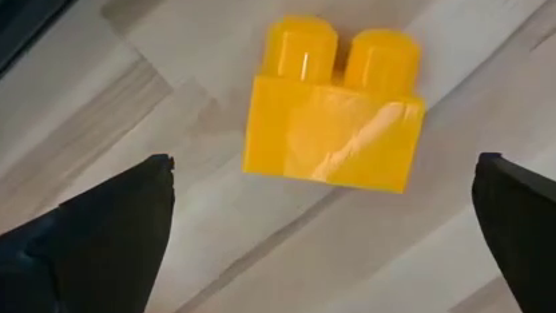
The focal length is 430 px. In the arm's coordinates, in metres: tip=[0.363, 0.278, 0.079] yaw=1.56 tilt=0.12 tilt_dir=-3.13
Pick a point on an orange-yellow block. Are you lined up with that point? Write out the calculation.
Orange-yellow block: at (334, 123)
Going straight down, the gripper lands at: (315, 117)
Offset right in the picture ≈ 0.007 m
Offset up in the picture ≈ -0.003 m
Picture right, in the arm's axes = (cos(yaw), sin(yaw)) = (cos(1.56), sin(1.56)) = (0.011, 1.000)
Picture up, in the arm's axes = (-sin(yaw), cos(yaw)) = (-1.000, 0.011)
Move = offset right * picture right + offset up * picture up = 0.007 * (0.011, 1.000) + (-0.003) * (-1.000, 0.011) = (0.003, 0.007) m
Target = tip + move = (0.363, 0.278) + (0.003, 0.007) = (0.366, 0.285) m
Length of the move = sqrt(0.003^2 + 0.007^2) = 0.008 m
Lined up (within 0.02 m)? 0.008 < 0.02, so yes
